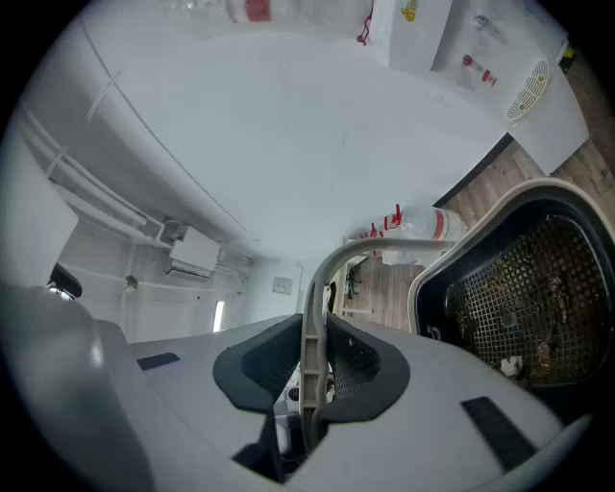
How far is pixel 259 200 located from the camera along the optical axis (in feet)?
3.458

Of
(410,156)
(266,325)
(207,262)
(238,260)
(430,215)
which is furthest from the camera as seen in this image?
(238,260)

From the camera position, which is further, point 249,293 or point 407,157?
point 249,293

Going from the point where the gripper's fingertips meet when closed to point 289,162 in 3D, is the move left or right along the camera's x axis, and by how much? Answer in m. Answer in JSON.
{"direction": "left", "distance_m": 0.095}

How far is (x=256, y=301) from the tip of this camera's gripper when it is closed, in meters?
3.335

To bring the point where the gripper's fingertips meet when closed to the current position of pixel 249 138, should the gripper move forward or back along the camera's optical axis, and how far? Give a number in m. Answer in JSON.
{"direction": "forward", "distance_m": 0.473}

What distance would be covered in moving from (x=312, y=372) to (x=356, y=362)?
39 mm

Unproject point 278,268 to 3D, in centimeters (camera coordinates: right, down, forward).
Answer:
(-68.5, 58.2, 318.8)

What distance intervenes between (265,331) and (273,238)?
1.735 m

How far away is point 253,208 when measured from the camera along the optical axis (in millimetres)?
1160

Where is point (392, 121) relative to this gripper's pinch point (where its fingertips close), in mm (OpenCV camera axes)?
(341, -536, 321)

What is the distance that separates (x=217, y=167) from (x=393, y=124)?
96.2 centimetres

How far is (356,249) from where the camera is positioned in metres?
0.115

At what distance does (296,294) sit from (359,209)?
8.321 feet

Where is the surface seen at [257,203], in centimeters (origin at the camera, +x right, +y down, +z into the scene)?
(-41.0, -31.4, 109.3)

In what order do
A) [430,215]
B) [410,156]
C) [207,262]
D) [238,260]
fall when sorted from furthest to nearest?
[238,260] > [207,262] > [430,215] > [410,156]

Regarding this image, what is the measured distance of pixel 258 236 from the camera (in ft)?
5.798

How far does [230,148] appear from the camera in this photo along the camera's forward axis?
63.1cm

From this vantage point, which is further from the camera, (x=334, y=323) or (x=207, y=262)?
(x=207, y=262)

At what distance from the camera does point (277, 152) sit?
0.654m

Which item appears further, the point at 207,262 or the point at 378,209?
the point at 207,262

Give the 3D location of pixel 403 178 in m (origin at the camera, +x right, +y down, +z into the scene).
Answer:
(0.536, -0.367, 0.699)

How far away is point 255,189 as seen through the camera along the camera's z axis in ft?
3.086

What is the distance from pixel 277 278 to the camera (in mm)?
3138

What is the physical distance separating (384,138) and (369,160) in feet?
0.464

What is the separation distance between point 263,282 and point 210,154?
2849 millimetres

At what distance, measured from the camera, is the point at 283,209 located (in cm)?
114.8
